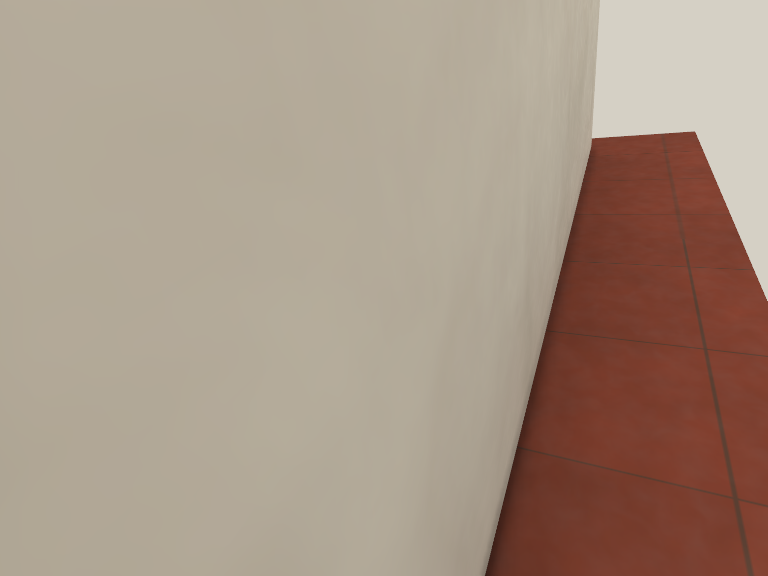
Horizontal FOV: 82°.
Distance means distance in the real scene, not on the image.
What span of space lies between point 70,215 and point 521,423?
843 millimetres

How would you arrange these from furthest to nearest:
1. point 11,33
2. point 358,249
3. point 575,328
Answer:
point 575,328, point 358,249, point 11,33

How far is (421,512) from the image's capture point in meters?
0.362

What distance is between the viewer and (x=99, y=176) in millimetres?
115

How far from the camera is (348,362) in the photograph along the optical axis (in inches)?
9.34

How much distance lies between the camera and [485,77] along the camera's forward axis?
16.90 inches

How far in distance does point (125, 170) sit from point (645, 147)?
2476 millimetres

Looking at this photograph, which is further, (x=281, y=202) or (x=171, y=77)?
(x=281, y=202)

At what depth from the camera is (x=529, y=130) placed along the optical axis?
0.663 meters

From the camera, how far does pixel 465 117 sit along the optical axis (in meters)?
0.383

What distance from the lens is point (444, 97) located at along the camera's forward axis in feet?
1.096

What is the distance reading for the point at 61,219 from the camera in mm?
108

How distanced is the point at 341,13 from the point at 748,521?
2.717 feet

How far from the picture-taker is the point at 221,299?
0.508 ft

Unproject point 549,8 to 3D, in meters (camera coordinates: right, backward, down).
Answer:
(0.280, -0.740, -0.472)

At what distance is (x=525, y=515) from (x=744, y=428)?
1.372ft

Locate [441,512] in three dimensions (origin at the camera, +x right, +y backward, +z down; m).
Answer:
(0.054, -0.413, 0.212)

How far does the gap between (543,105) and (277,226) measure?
73.1 cm

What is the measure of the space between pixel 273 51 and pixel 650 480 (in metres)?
0.817

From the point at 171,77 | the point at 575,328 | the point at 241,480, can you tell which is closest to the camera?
the point at 171,77

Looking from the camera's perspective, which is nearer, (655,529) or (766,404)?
(655,529)

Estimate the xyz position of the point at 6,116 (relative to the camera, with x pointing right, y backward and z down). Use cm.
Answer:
(-8.3, -9.7, -3.8)

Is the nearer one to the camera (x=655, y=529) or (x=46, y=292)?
(x=46, y=292)
